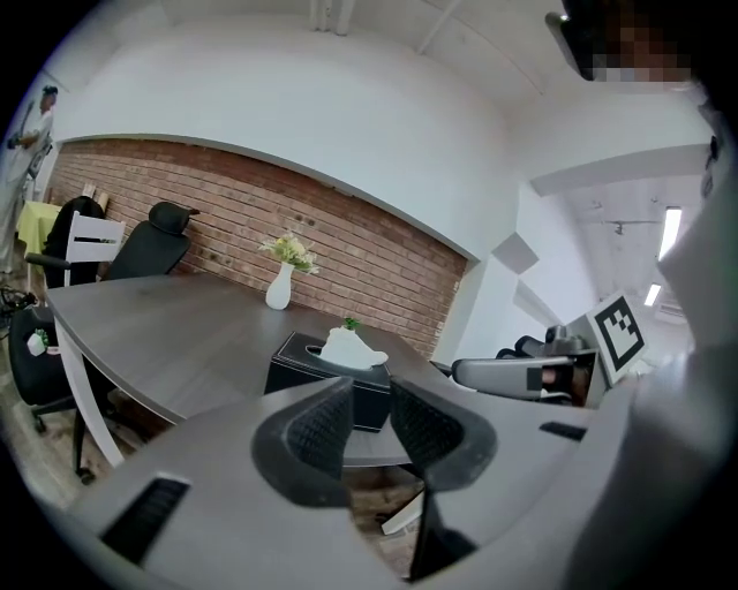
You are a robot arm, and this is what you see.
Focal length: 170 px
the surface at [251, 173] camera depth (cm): 73.3
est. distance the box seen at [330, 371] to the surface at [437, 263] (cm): 106.4
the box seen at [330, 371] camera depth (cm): 25.0
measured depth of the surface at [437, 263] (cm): 111.6
